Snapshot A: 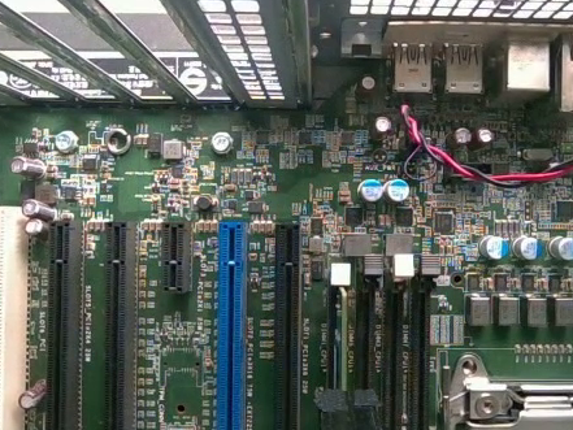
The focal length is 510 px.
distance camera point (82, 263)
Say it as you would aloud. Eight inches.
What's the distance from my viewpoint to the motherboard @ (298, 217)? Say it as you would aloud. Eight inches.
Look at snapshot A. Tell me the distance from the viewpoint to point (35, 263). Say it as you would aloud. Eight inches.
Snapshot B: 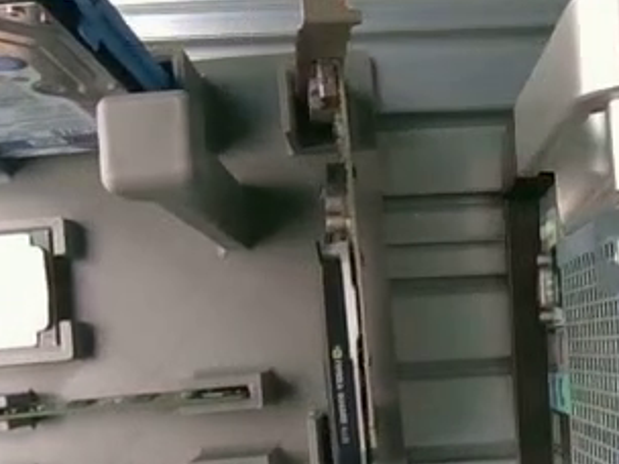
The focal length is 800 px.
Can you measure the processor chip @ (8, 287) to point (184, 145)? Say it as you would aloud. Seven inches.
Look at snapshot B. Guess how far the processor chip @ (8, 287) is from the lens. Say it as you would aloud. Fifteen inches.
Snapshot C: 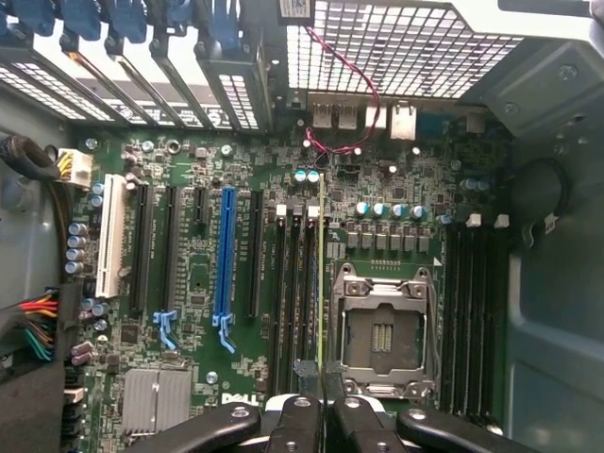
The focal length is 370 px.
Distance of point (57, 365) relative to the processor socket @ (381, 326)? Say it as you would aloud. Nine inches.
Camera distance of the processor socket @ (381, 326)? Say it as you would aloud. Eleven inches.
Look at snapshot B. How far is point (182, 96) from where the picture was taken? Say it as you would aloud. Ten inches.
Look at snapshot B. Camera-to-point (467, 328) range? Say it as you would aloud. Fifteen inches.
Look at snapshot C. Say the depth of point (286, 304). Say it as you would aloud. Eleven inches.
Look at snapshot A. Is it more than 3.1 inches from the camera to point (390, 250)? Yes.
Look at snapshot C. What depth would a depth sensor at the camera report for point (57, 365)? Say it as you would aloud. Nine inches.
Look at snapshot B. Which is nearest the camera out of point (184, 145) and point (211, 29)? Point (184, 145).
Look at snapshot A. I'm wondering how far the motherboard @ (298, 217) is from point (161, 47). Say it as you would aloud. Three inches.
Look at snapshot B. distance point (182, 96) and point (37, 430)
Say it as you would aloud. Eight inches.
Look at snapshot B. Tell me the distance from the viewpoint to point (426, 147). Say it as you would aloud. Fifteen inches.
